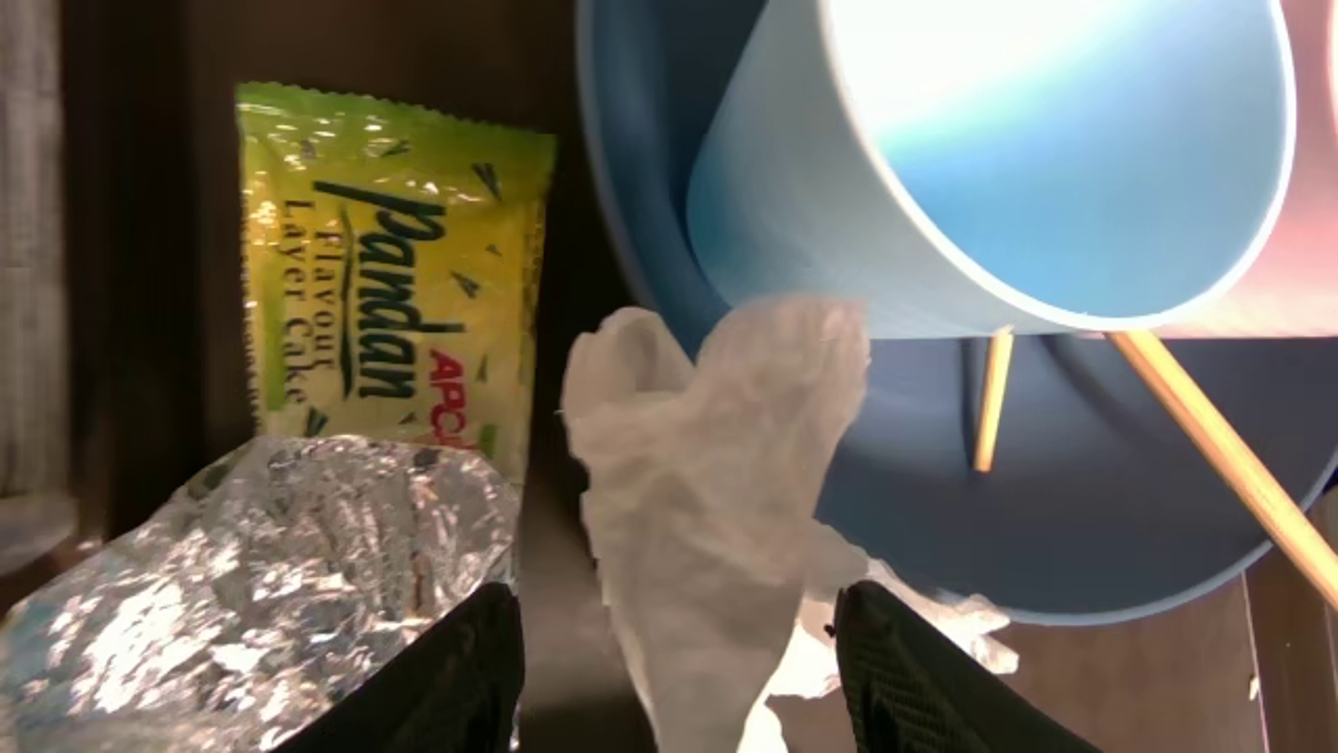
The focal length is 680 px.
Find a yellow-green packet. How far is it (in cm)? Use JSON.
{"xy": [391, 189], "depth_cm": 13.0}
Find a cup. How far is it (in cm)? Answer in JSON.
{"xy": [987, 164], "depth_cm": 13.8}
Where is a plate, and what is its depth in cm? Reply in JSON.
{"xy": [1102, 530], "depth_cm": 15.2}
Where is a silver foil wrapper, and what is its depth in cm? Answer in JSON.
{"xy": [193, 645], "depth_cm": 11.6}
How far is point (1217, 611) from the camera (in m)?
0.202
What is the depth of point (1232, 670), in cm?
20.2
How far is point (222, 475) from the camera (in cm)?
12.2
